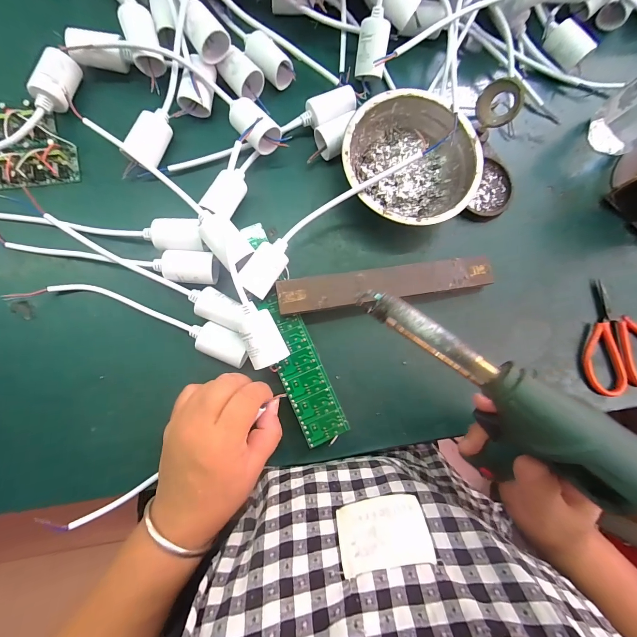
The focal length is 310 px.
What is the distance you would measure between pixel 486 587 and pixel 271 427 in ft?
0.539

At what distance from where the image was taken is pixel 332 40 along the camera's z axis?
0.322 metres

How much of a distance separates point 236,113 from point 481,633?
402 millimetres

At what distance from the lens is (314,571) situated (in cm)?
18.1

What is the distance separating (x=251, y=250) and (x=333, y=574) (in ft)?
0.769

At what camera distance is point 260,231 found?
0.935 ft

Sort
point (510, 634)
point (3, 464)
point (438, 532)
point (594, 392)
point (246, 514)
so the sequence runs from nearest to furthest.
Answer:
1. point (510, 634)
2. point (438, 532)
3. point (246, 514)
4. point (3, 464)
5. point (594, 392)

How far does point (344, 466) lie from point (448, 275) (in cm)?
19.7

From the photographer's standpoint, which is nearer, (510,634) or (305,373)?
(510,634)

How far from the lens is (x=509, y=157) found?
0.328 metres

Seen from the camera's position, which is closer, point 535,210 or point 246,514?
point 246,514

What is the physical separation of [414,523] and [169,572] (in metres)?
0.169

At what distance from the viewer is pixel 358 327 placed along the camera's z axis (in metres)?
0.303

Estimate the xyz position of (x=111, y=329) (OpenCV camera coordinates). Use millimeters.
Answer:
(-187, 10, 275)

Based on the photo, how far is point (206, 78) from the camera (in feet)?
0.932

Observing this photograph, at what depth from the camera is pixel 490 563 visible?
7.10 inches

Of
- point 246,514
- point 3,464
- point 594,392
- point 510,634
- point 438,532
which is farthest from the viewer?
point 594,392

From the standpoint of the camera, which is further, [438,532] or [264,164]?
[264,164]

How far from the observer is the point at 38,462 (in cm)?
26.4

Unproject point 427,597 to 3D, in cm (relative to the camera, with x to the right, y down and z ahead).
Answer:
(6.1, 15.7, 17.2)

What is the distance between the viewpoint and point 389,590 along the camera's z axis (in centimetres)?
17.3

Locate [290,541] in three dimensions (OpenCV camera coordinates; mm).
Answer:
(-18, 139, 191)

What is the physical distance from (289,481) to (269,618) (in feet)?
0.253
